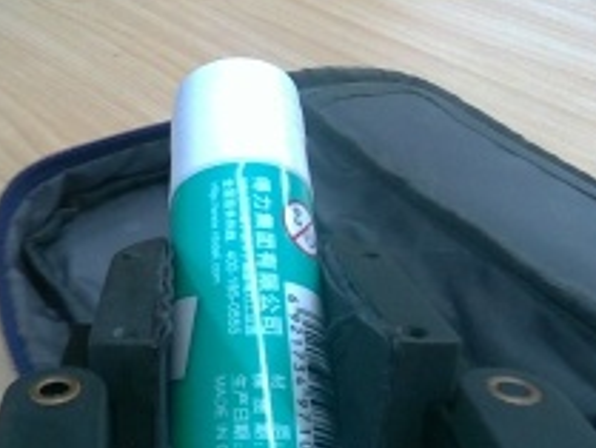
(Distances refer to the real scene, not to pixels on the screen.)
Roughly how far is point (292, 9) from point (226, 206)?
1.097ft

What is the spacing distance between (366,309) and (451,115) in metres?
0.246

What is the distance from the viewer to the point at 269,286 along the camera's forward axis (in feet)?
0.303

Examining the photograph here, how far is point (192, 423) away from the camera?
8.2 centimetres

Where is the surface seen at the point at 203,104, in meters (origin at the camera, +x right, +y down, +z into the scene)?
(-0.019, -0.024, 0.126)

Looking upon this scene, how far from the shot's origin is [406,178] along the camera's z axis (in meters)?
0.235

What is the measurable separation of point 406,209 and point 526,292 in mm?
51

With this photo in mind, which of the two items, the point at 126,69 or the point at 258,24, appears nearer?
the point at 126,69

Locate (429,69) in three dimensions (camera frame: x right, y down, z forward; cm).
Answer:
(7.0, -8.5, 36.4)

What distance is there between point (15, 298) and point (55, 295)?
2.4cm

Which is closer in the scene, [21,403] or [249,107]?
[21,403]

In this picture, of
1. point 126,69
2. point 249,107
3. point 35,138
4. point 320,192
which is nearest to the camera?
point 249,107

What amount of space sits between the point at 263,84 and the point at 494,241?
0.369 ft

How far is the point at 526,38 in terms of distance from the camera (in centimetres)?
39.6

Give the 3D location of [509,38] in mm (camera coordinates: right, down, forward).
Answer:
(121, -109, 395)

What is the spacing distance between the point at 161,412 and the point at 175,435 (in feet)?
0.035

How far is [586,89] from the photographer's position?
1.181 ft

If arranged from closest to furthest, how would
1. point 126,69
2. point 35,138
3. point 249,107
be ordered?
1. point 249,107
2. point 35,138
3. point 126,69

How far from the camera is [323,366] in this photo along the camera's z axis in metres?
0.090

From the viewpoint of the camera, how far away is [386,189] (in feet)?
0.792

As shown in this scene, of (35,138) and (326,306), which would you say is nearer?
(326,306)

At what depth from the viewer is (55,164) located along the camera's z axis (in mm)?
220

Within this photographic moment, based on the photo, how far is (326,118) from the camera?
0.860ft
